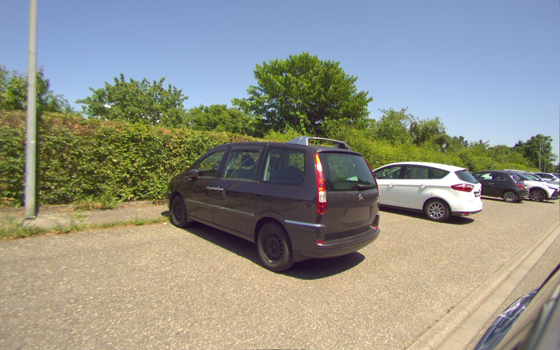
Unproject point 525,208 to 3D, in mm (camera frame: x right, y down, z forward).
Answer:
(10040, 1415, 11674)

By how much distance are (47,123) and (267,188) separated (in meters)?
5.84

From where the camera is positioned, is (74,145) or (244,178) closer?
(244,178)

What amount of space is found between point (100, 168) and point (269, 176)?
5.54 metres

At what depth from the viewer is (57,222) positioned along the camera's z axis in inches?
202

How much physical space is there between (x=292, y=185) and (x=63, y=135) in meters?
6.13

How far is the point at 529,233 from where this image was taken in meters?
7.05

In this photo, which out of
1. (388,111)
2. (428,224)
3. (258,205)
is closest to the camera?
(258,205)

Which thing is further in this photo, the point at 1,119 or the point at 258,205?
the point at 1,119

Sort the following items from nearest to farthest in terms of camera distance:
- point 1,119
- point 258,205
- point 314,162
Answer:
point 314,162
point 258,205
point 1,119

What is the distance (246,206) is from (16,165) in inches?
202

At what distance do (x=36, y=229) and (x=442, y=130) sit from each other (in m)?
35.9

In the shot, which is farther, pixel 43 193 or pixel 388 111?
pixel 388 111

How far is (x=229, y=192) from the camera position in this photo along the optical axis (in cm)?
459

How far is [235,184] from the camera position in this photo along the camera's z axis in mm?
4544

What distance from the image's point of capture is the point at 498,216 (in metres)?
9.19

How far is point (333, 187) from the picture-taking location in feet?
11.8

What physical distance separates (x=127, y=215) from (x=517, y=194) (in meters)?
16.9

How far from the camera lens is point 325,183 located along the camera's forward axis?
3.58m

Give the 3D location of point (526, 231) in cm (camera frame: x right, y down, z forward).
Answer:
(627, 144, 726)

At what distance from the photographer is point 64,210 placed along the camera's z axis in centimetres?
632

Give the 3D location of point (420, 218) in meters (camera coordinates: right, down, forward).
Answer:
(4.11, 1.28, 8.27)

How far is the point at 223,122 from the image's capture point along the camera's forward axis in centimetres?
3717
